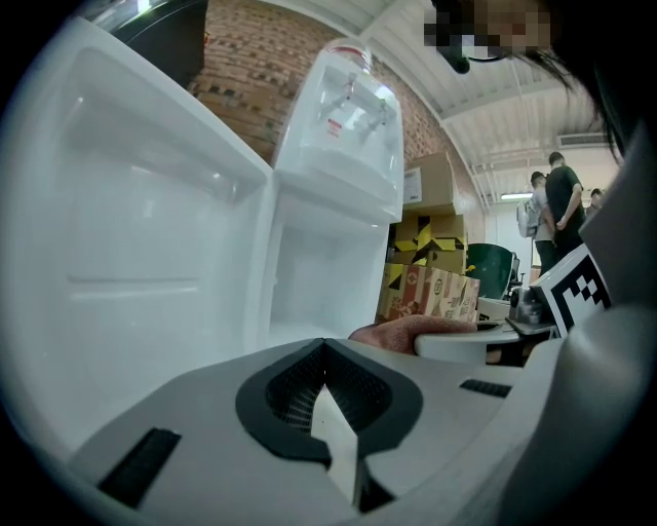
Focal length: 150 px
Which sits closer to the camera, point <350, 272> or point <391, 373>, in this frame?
Point <391, 373>
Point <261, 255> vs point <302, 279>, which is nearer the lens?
Point <261, 255>
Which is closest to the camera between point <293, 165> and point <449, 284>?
Point <293, 165>
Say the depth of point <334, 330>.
Around 43.9 cm
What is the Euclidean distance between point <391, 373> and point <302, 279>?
Around 39.7 cm
